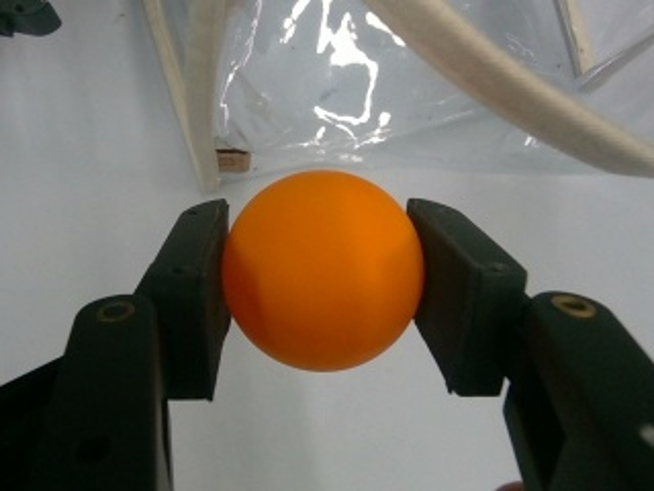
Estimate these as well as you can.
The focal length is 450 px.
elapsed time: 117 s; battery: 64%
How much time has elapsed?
117 s
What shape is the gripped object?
It is round, like a sphere.
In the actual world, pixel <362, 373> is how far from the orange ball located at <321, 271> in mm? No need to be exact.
209 mm
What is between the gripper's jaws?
an orange ball
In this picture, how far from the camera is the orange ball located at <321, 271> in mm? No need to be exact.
86 mm
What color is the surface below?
The surface is plain white.
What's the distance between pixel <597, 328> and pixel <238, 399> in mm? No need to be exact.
240 mm
